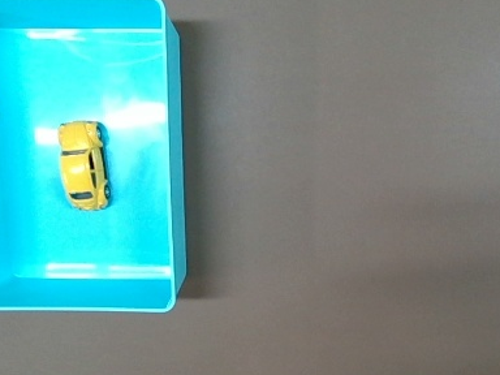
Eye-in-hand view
choose left or right: which way must the turquoise bin at column 18, row 64 move to be horizontally centred in the image?
A: left
B: right
B
vertically in the picture, does the yellow beetle car go down or up to reach the turquoise bin at column 18, row 64?
A: down
B: up
B
Is the yellow beetle car too wide to fit in the gripper, which opens to 0.09 m?
A: No
B: Yes
A
Which direction must the yellow beetle car be moved, horizontally, to be centred in the photograph?
A: right
B: left
A
